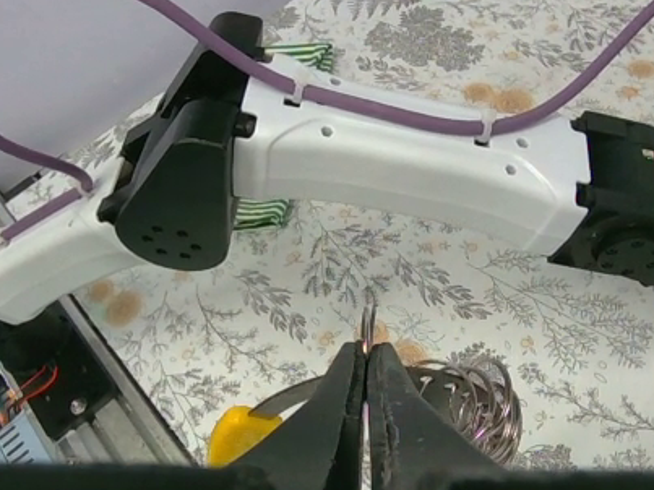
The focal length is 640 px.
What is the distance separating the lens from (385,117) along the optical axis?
0.309 meters

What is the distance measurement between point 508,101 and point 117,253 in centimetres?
44.4

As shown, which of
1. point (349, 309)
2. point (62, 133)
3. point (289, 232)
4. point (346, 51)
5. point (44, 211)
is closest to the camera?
point (44, 211)

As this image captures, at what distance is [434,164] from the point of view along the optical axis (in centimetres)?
30.7

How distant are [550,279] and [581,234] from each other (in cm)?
22.7

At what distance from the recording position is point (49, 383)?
1.944 feet

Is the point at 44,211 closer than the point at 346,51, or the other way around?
the point at 44,211

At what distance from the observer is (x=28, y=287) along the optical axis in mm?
466

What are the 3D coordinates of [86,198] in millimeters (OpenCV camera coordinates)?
(-147, -28, 404)

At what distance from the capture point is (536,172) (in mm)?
308

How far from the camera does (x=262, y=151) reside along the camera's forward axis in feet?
0.999

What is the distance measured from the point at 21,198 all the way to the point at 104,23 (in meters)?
0.239

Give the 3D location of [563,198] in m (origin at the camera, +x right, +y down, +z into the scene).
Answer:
(0.116, -0.023, 0.305)

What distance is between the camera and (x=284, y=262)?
62.1 cm

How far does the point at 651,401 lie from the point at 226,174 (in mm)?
361

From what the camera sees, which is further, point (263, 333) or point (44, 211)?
point (263, 333)

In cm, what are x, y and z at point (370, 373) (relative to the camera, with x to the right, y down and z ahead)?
(0.9, 2.5, 12.4)

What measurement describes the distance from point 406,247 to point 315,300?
0.099m

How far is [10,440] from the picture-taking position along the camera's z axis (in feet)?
1.909

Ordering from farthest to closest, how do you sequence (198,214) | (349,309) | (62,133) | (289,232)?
(62,133) > (289,232) > (349,309) > (198,214)

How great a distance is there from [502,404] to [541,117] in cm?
24.5

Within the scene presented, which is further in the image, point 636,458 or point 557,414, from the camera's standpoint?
point 557,414

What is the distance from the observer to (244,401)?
0.545 m
